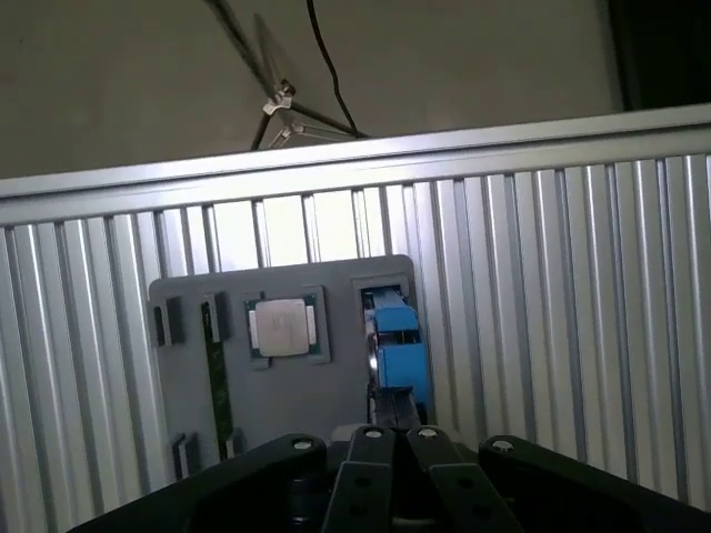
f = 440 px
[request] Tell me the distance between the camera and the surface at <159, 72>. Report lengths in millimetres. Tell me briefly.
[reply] I'd estimate 1122 millimetres.
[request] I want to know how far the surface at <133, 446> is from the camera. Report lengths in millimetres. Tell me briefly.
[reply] I'd estimate 348 millimetres.
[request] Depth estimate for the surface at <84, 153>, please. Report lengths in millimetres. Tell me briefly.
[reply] Estimated at 1127 millimetres.
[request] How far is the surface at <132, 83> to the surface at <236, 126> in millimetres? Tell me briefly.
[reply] Looks like 297 millimetres.
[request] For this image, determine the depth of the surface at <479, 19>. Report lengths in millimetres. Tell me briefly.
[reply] The depth is 1105 millimetres.
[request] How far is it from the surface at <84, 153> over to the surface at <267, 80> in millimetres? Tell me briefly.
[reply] Approximately 516 millimetres.
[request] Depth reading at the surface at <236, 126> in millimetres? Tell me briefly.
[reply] It's roughly 1116 millimetres from the lens.
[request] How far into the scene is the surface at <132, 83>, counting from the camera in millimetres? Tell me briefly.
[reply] Somewhere near 1124 millimetres.
